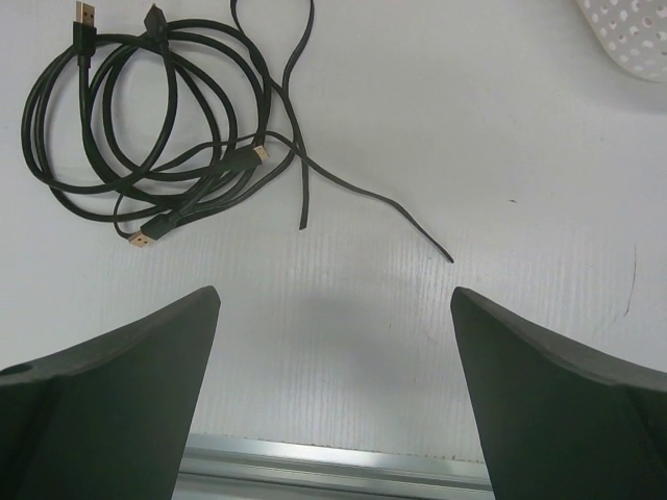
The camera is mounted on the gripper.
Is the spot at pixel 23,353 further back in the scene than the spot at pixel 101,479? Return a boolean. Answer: true
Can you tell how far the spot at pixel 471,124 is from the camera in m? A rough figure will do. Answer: It's 0.29 meters away.
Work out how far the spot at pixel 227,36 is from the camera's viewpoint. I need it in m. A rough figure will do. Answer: 0.31 meters or so.
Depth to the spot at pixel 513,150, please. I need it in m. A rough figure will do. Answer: 0.29 meters from the camera.
